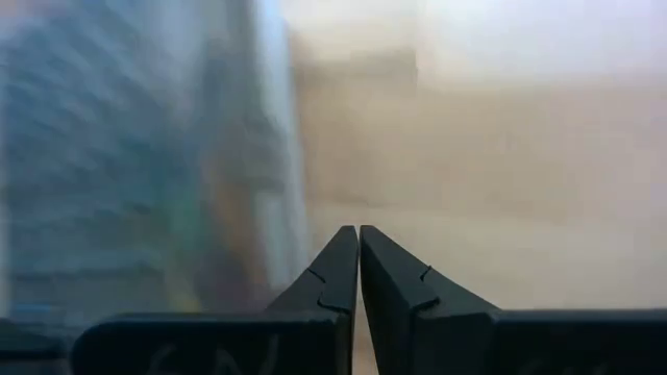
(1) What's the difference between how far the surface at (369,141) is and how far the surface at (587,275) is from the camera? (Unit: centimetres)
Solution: 3.2 cm
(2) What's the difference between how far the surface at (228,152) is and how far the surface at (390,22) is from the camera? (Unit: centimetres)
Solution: 3.2 cm
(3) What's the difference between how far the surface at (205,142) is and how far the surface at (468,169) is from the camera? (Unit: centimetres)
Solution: 5.1 cm
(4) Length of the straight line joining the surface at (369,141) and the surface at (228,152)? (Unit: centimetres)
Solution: 6.9 cm
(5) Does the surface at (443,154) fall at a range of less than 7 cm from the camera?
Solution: no
